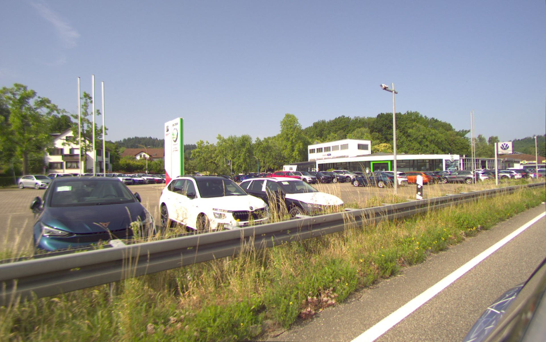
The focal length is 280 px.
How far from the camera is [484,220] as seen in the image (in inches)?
282

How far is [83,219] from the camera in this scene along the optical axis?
4450 mm

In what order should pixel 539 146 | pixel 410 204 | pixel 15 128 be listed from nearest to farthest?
pixel 410 204
pixel 15 128
pixel 539 146

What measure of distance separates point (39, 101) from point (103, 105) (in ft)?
59.7

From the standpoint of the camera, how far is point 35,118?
34.7 metres

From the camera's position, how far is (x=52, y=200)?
4908mm

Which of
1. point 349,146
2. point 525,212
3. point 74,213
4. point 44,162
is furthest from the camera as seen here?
point 349,146

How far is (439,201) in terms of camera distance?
23.8 feet

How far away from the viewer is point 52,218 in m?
4.30

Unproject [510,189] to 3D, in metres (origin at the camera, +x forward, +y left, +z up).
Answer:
(12.19, -10.41, -0.93)

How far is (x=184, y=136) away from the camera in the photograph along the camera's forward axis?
2453 centimetres

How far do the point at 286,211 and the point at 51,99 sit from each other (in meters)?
37.1

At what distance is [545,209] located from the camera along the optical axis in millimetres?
10804

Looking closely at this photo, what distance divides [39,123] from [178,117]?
2126 centimetres

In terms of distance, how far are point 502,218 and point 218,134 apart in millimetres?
69631

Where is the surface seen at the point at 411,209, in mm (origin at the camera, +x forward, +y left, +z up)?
(6206, -3121, -889)

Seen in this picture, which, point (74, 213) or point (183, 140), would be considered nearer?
point (74, 213)

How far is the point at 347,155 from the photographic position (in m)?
78.2

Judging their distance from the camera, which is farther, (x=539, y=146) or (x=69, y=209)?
(x=539, y=146)

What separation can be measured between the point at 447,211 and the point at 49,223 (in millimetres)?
8197

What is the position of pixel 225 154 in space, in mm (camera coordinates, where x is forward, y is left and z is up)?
(73160, 11398, 3374)

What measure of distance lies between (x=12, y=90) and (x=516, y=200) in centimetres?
4396

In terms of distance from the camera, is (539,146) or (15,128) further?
(539,146)
